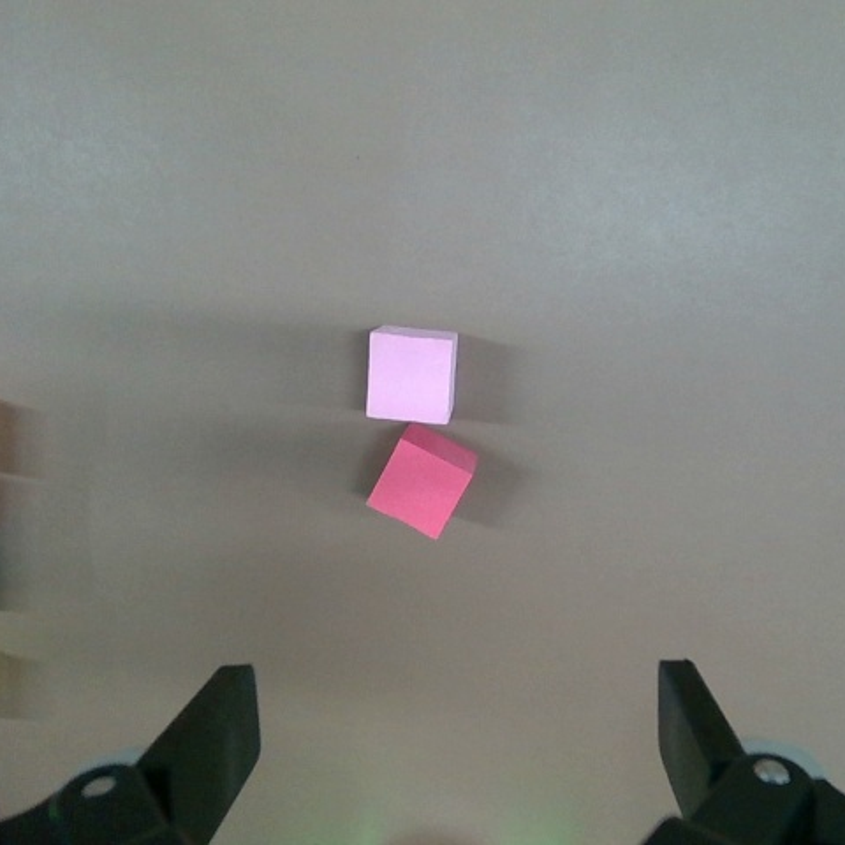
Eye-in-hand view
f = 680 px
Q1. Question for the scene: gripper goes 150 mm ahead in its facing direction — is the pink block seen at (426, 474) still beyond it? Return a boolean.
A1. true

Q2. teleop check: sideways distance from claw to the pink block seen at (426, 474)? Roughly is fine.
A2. 43 mm to the left.

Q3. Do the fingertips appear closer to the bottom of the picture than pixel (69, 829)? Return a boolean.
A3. False.

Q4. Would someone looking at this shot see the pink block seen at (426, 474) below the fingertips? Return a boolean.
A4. False.

